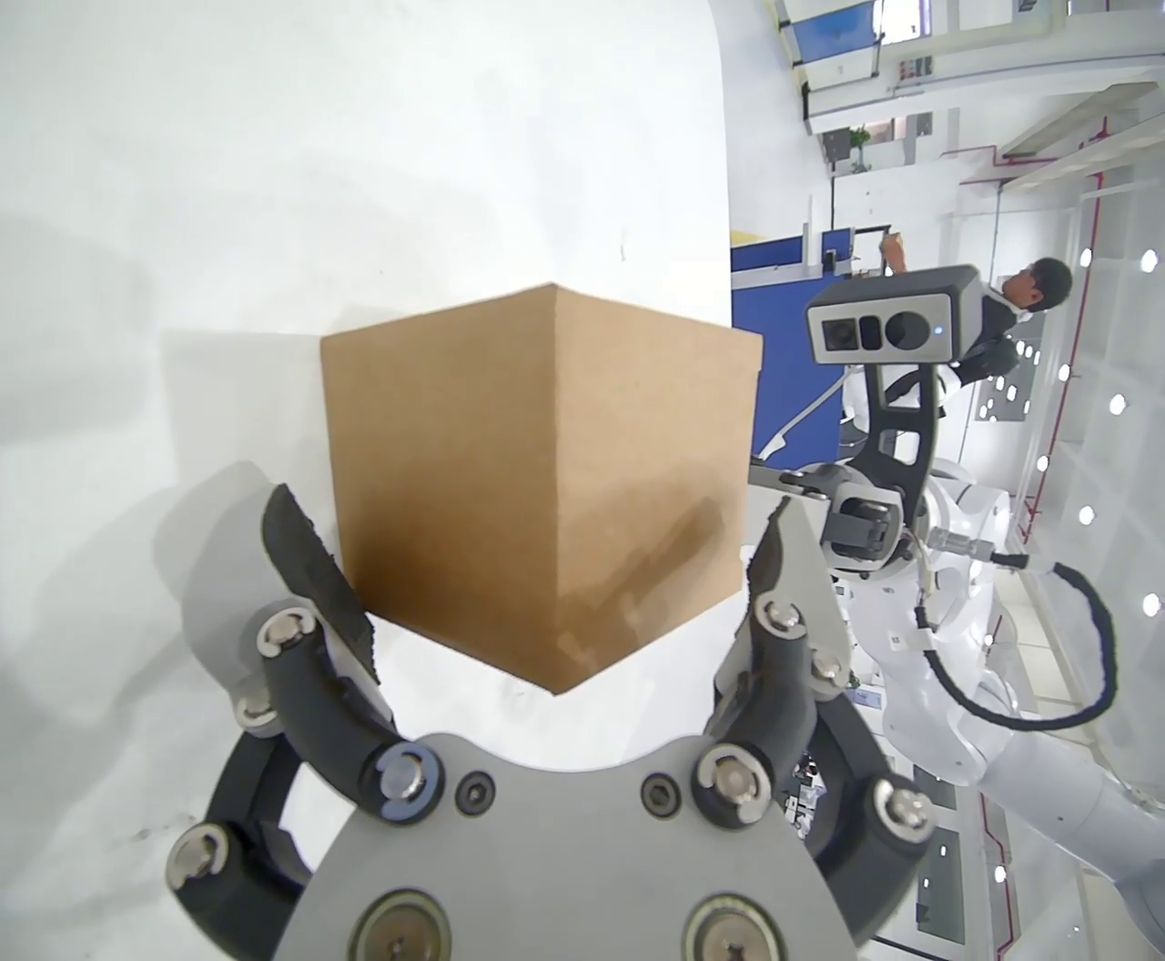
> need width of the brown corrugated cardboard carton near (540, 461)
The width of the brown corrugated cardboard carton near (540, 461) is 8.1 cm.
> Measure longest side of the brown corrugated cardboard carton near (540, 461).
The real-world length of the brown corrugated cardboard carton near (540, 461) comes to approximately 12.7 cm.
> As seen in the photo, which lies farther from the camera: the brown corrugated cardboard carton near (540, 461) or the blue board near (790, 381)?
Checking the brown corrugated cardboard carton near (540, 461) against the blue board near (790, 381), the farther from the camera turns out to be the blue board.
